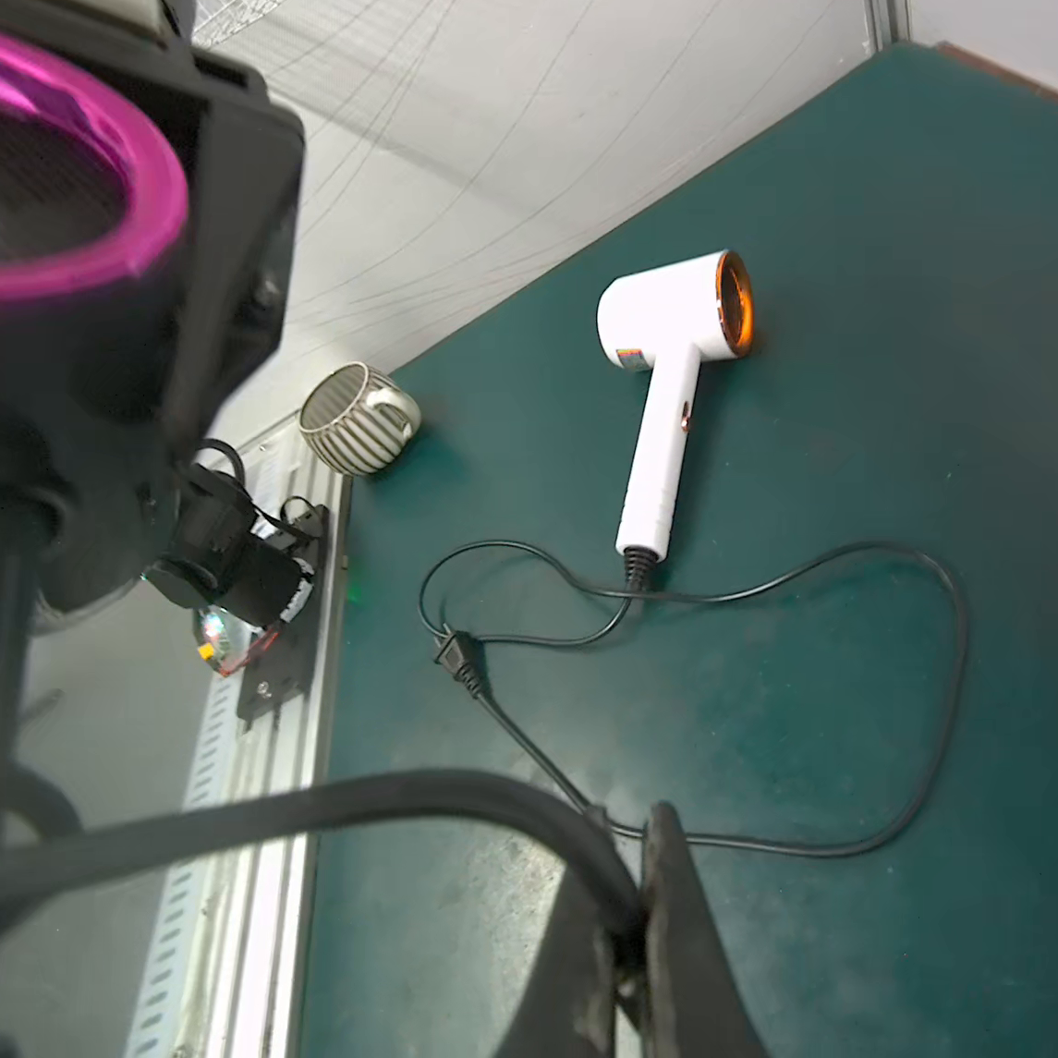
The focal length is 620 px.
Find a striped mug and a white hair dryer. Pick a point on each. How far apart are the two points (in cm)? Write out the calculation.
Striped mug: at (357, 419), depth ≈ 60.2 cm
White hair dryer: at (670, 380), depth ≈ 47.7 cm
Gap in the image plane ≈ 29.3 cm
Depth gap = 60.2 − 47.7 = 12.5 cm
Distance = √(gap in the image plane² + depth gap²) = √(29.3² + 12.5²) = 31.9 cm
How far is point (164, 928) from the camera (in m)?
0.441
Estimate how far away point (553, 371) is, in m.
0.631
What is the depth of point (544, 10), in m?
0.603
